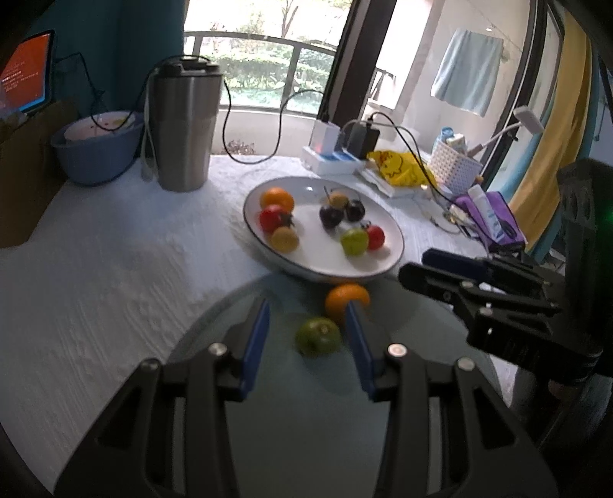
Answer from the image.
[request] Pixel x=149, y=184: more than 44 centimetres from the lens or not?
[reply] No.
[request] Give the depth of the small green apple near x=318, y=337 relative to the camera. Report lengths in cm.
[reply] 14.4 centimetres.
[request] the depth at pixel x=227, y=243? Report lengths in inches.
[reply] 8.9 inches.
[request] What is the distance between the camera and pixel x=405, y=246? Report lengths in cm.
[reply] 29.4 centimetres.
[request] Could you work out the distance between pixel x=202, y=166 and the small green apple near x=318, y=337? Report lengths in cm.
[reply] 24.7 centimetres.
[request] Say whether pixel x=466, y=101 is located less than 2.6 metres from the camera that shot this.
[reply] Yes.
